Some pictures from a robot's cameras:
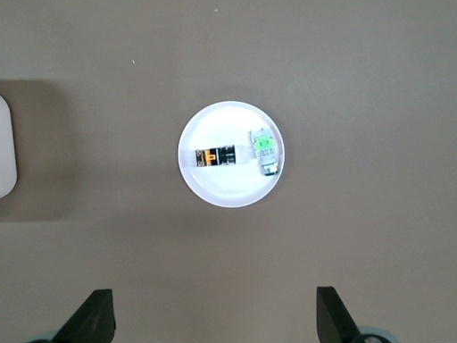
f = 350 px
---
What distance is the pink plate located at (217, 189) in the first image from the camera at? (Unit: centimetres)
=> Depth: 62.0 centimetres.
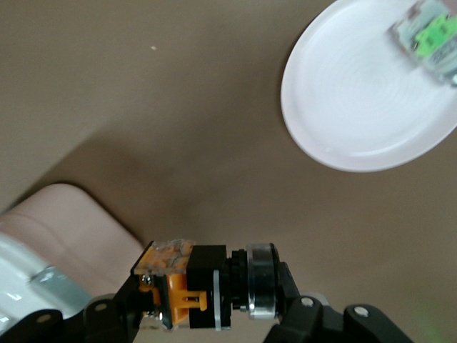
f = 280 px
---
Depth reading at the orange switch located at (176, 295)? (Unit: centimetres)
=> It's roughly 11.7 centimetres from the lens.
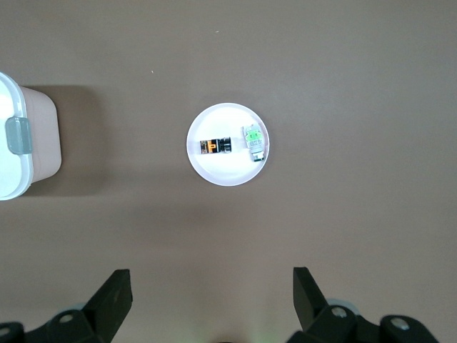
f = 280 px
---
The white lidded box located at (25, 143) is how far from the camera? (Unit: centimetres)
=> Close to 49.3 centimetres.
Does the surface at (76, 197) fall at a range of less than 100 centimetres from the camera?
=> Yes.
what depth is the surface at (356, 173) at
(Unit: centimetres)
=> It's roughly 62.8 centimetres from the lens.
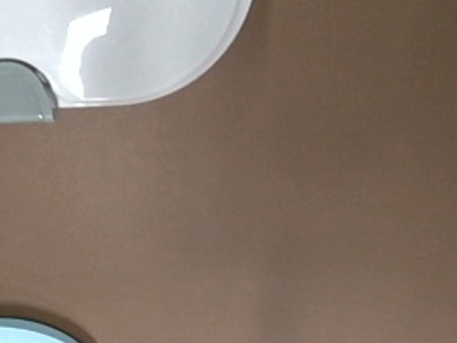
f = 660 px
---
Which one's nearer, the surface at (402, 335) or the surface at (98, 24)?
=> It looks like the surface at (98, 24) is nearer.
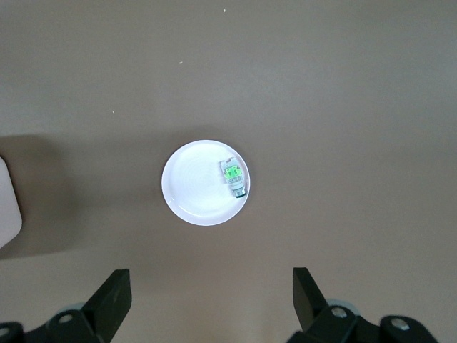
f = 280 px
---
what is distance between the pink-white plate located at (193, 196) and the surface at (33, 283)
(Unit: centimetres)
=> That's roughly 40.9 centimetres.
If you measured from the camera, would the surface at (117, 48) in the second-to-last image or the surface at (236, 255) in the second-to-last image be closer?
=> Looks like the surface at (117, 48) in the second-to-last image.
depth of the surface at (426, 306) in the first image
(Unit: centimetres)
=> Somewhere near 63.0 centimetres.
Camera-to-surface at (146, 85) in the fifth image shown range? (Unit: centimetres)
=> Roughly 54.4 centimetres.
